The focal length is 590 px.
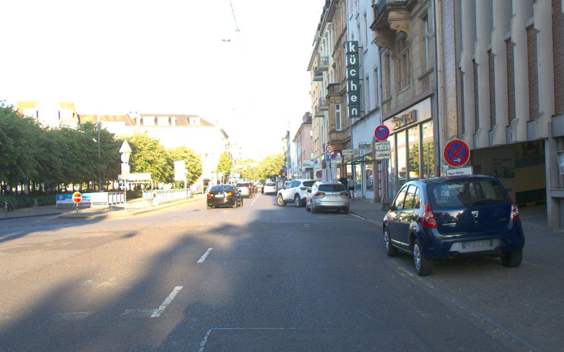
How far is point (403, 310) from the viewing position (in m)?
7.13

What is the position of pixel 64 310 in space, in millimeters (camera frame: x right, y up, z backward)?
(-2732, -1606, -7396)

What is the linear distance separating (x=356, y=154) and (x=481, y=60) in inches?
1015

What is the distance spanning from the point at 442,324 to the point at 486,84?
1269 centimetres

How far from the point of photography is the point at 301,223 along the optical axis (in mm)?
21099

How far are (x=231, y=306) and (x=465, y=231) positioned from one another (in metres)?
4.06

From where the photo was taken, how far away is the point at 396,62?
29178 mm

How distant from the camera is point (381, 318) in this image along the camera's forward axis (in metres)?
6.68

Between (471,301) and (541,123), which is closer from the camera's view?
(471,301)

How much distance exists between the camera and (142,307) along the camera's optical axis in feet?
23.8

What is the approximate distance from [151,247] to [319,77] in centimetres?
5323

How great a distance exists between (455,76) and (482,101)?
291cm

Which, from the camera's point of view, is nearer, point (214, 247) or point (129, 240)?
point (214, 247)

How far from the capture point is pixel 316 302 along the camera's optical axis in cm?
763

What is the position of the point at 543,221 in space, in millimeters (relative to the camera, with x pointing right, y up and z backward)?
(6995, -1178, -15872)

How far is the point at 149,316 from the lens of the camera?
265 inches

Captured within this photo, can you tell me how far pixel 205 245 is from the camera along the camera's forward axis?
46.6 ft

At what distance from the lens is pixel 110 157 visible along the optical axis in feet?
210

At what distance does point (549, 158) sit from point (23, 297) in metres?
11.6

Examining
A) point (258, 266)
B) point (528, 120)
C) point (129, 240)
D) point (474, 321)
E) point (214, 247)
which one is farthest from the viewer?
point (129, 240)

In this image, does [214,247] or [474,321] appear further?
[214,247]

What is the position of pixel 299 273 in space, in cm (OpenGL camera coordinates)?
(30, -157, -1001)

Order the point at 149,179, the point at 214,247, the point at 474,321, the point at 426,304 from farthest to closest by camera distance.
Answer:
the point at 149,179, the point at 214,247, the point at 426,304, the point at 474,321
